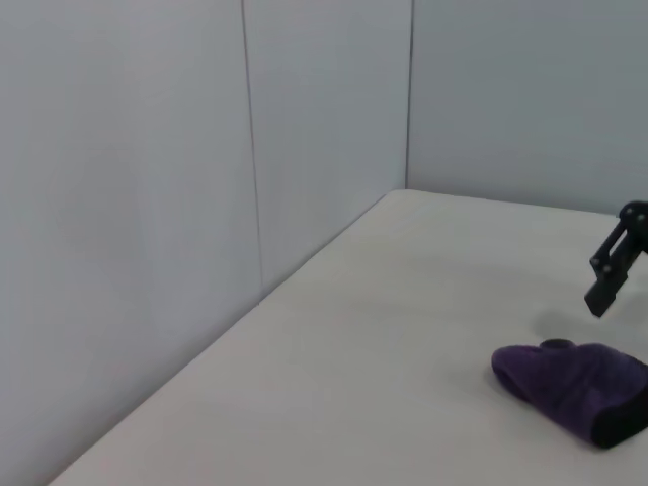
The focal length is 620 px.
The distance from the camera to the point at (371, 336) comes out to 21.7 inches.
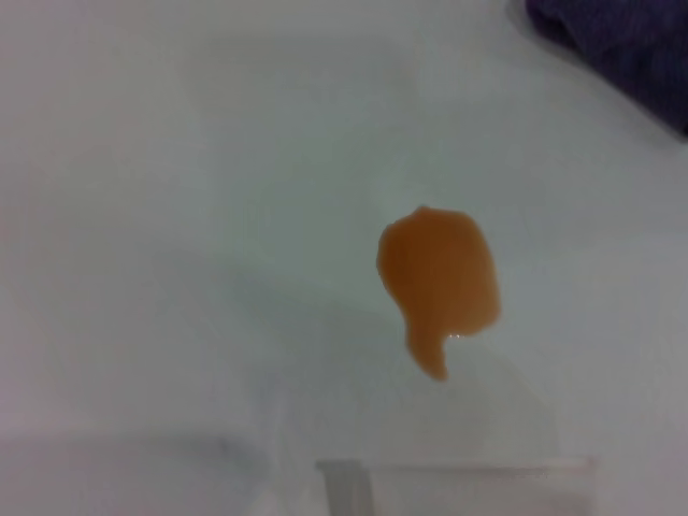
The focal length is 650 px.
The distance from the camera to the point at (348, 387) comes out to 9.8 inches.
